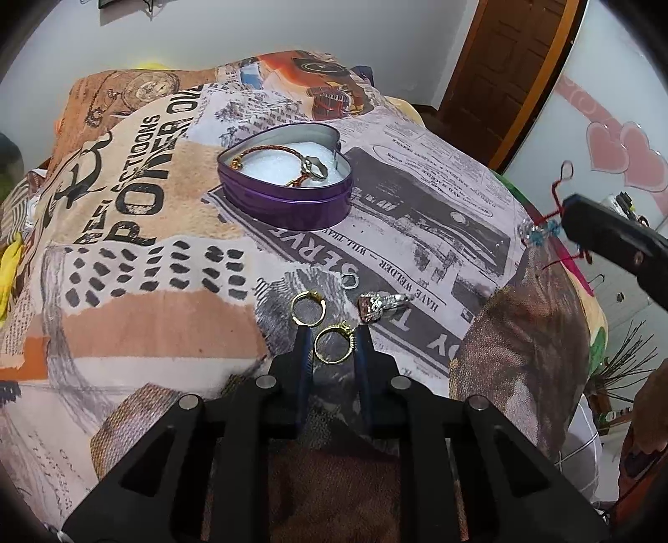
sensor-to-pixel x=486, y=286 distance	15 cm.
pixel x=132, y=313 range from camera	9 cm.
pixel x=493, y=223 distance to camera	19 cm.
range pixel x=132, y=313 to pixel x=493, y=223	26 cm.
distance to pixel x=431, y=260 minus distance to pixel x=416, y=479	12 cm.
